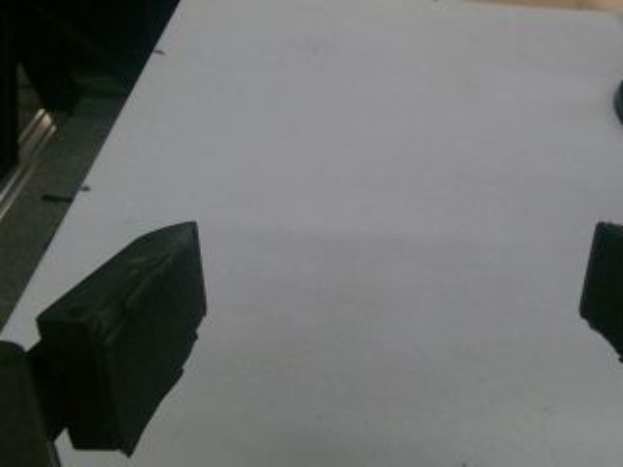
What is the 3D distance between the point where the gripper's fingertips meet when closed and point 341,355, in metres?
0.057

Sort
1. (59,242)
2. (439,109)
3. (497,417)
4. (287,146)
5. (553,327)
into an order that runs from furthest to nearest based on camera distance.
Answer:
(439,109) > (287,146) > (59,242) > (553,327) > (497,417)

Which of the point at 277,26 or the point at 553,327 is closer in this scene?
the point at 553,327

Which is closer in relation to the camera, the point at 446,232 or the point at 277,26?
the point at 446,232

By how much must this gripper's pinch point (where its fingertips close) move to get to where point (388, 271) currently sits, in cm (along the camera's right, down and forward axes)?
(1.2, 1.4, 6.2)

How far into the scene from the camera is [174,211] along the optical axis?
0.192 meters

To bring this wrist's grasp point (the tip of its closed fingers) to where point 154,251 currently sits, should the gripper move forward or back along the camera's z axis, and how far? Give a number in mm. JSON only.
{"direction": "back", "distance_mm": 29}

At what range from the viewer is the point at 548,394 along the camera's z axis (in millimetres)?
140

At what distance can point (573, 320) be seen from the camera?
158 millimetres

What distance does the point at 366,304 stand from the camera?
16.2 cm

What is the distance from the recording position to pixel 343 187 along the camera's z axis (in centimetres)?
20.4

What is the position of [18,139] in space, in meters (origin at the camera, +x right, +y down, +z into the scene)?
(-0.720, -0.234, 1.106)

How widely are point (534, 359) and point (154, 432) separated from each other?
131mm

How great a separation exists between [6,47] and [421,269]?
1167mm

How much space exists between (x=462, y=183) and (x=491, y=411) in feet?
0.368

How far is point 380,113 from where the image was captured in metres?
0.245

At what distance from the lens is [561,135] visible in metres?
0.237

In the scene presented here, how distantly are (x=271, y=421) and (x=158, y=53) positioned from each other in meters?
0.244

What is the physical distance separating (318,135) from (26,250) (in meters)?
0.991

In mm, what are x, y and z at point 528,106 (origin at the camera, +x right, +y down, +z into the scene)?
(138, -81, 256)

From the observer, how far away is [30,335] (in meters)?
0.147

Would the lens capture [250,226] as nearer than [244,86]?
Yes

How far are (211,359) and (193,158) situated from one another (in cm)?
10.7

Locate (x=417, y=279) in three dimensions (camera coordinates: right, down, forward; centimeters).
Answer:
(4.4, 1.9, 17.0)

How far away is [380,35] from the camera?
31.0 cm

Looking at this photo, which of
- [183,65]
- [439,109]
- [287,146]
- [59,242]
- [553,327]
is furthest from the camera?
[183,65]

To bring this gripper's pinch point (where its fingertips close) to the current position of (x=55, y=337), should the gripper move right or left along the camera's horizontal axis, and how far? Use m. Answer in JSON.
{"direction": "left", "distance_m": 0.055}
